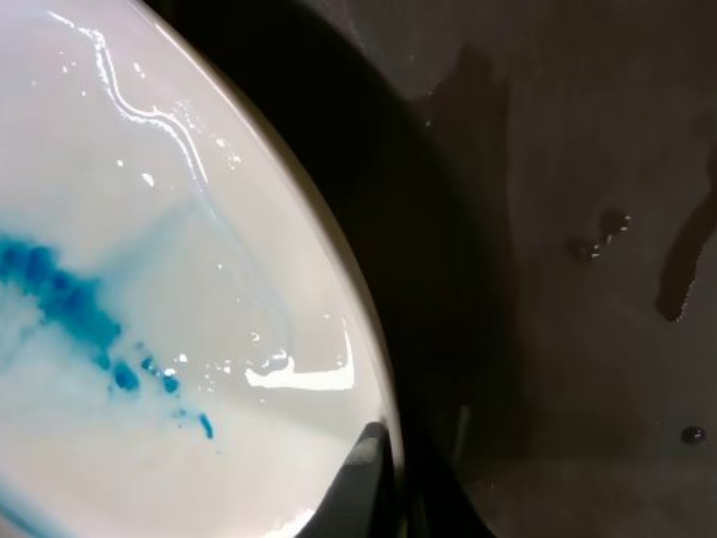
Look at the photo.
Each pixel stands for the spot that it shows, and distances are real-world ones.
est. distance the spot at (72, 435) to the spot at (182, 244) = 7 cm
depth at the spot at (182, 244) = 11 cm
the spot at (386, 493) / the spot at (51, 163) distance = 10 cm
